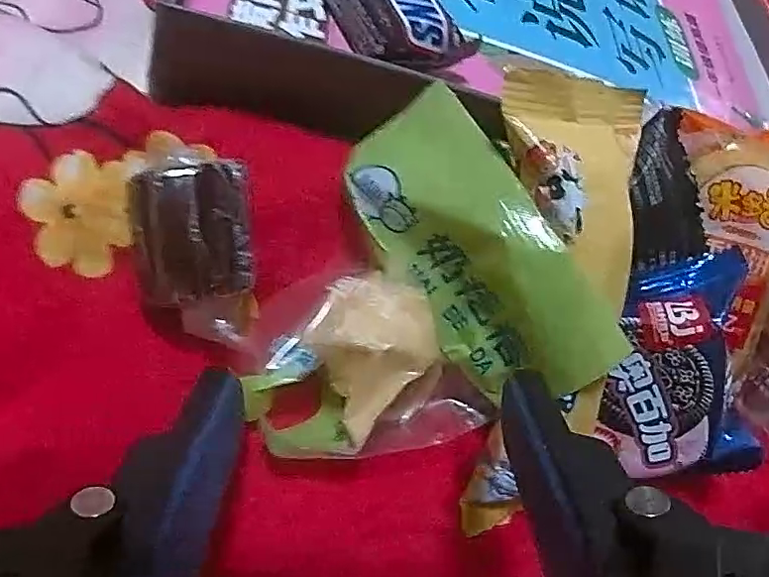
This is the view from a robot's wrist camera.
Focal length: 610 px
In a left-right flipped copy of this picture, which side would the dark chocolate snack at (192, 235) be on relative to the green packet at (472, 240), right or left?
right
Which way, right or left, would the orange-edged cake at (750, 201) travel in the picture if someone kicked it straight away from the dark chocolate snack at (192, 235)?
right
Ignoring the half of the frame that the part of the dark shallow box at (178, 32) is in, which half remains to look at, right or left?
right
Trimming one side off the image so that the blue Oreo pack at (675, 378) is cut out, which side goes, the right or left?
right
